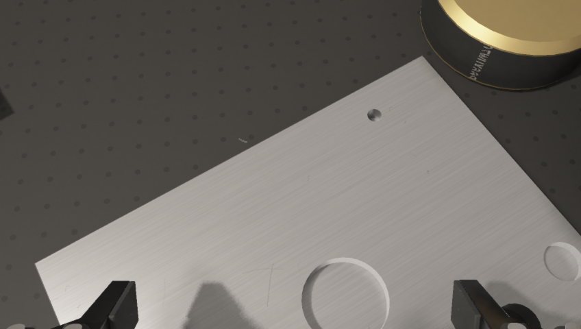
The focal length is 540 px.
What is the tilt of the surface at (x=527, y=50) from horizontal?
46°
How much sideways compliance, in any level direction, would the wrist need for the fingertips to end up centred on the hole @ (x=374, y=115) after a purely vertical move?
97 mm
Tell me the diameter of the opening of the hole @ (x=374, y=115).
7 mm
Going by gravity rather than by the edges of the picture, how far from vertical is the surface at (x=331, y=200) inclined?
90°
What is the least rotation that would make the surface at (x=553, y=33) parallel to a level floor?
0°
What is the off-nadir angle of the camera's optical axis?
25°
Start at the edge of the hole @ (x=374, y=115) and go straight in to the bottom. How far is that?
8 mm
